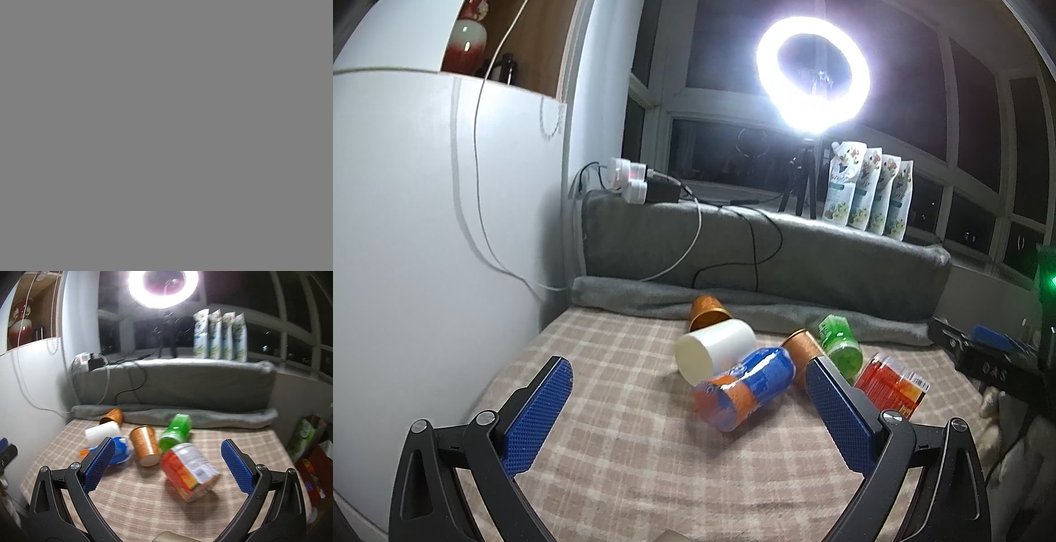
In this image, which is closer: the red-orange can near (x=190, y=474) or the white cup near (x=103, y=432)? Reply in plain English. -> It's the red-orange can.
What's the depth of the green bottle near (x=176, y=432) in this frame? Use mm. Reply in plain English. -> Estimated at 299 mm.
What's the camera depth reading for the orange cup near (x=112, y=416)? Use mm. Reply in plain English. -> Close to 381 mm.
